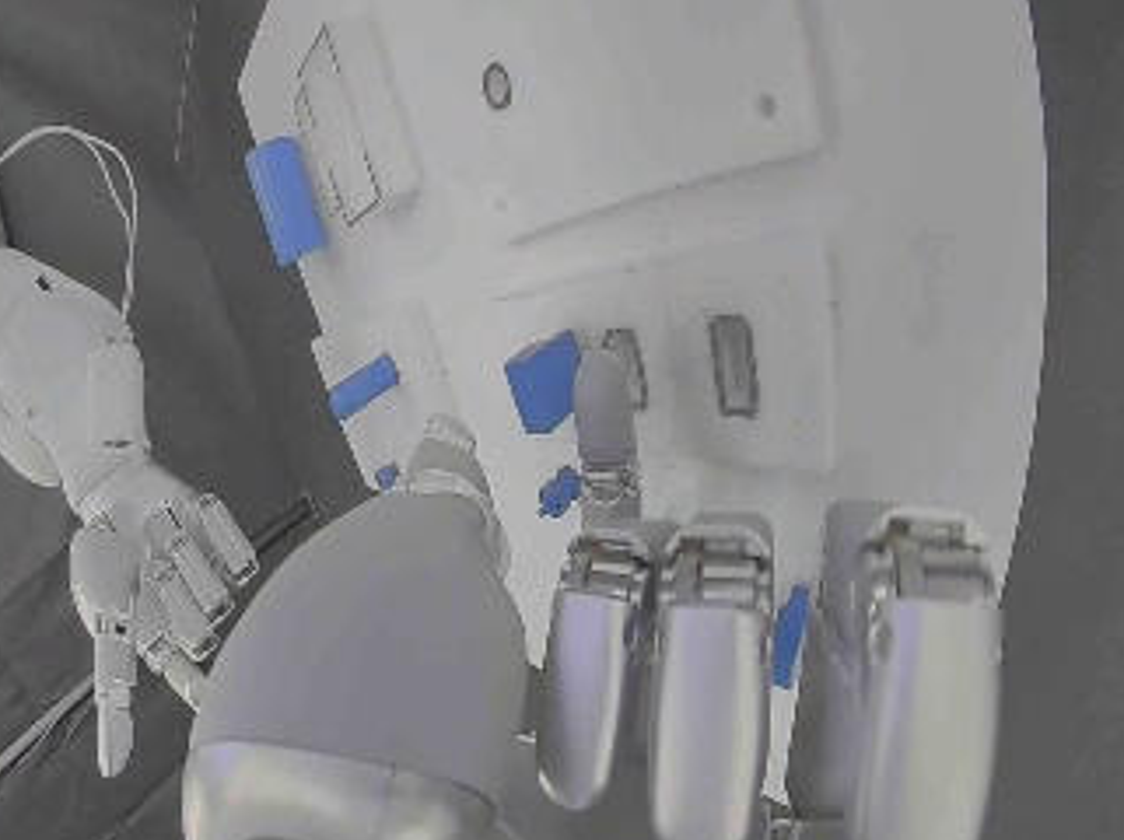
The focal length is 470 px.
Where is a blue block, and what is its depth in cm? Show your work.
Position in the image: (281, 190)
Opposite edges: (268, 145), (304, 254)
Size in pixels = sqrt((304 - 268)^2 + (254 - 145)^2) = 115 px
Actual size: about 5.9 cm
Distance = focal length * actual size / size in pixels = 470 * 5.9 / 115 = 24.1 cm
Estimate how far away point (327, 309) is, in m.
0.317
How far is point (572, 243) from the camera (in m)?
0.146
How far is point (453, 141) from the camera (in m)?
0.160
